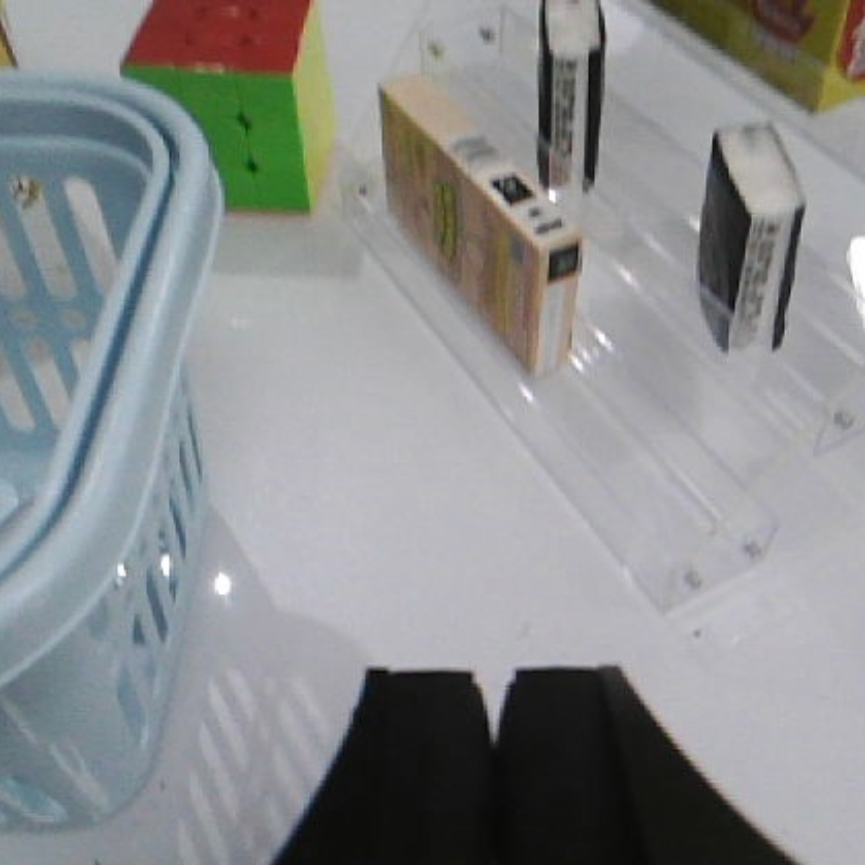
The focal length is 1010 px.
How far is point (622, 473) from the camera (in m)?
0.47
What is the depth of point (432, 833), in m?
0.09
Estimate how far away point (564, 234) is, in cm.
44.2
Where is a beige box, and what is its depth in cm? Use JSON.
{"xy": [479, 217], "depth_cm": 47.1}
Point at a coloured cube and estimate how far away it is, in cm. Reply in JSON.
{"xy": [238, 93], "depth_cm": 52.1}
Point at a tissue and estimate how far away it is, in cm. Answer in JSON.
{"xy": [750, 236], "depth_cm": 36.6}
